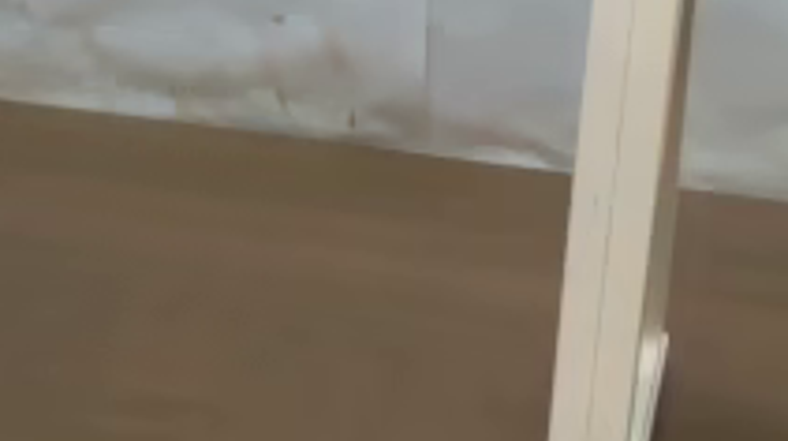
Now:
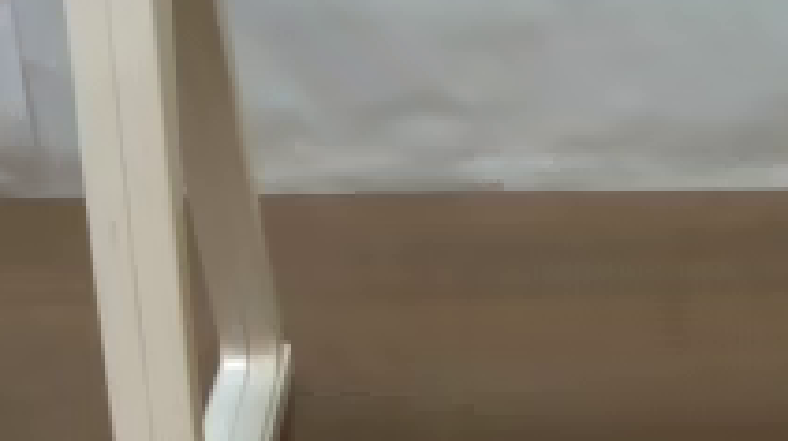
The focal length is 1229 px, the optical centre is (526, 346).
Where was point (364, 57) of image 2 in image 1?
[758, 60]
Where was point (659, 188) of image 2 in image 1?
out of view
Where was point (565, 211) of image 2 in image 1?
out of view
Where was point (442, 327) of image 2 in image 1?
out of view
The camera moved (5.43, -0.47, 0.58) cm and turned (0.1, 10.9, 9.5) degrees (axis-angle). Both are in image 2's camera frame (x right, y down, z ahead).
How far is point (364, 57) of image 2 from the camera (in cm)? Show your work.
In image 1: (758, 60)
Lens distortion: small
Without the rotation = (758, 60) rotated by (-0.1, -10.9, -9.5) degrees = (473, 52)
Shift in x = 473 − 364 = 109 px
Pixels from centre = 473 − 526 = -53 px
Depth = (focal length × move right − pixels from centre × move ahead) ÷ shift = (1229 × 5.43 − (-53) × 0.58) ÷ 109 = (6673.47 − (-30.74)) ÷ 109 = 6704.21 ÷ 109 = 61.5 cm
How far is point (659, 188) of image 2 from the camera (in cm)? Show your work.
In image 1: out of view, so can't triangulate
Depth by eye ≈ 63.6 cm
